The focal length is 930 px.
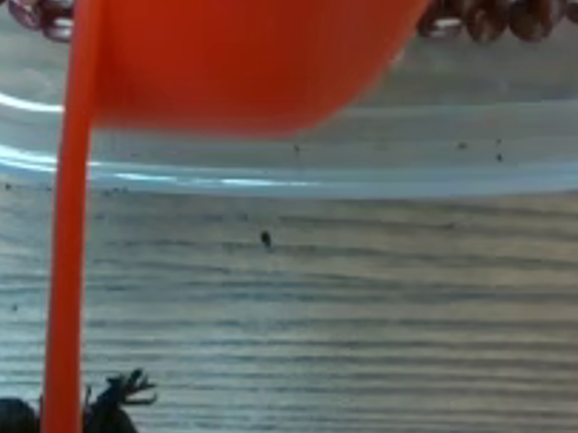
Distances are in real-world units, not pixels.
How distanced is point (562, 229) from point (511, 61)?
0.041 metres

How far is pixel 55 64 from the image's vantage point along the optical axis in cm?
19.4

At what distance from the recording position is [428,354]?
23.2 centimetres

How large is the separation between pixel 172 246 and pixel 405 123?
0.058 m

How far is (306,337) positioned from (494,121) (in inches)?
2.57

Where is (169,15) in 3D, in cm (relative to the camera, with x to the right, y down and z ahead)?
(-1.3, -2.2, 9.9)

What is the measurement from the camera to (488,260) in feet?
0.732

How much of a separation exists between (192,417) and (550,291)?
0.088 meters

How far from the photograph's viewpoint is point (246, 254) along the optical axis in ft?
0.713

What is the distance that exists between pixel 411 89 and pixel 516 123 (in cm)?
2.4

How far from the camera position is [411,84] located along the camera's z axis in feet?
0.669

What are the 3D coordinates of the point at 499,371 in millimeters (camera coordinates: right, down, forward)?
(47, 35, 235)

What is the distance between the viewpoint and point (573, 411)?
241mm

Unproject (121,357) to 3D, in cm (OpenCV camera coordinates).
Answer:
(-4.1, 3.4, 22.6)

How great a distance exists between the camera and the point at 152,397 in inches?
9.13

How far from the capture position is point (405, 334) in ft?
0.753

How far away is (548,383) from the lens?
0.238 m

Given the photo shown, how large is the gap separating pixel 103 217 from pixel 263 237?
0.120 ft
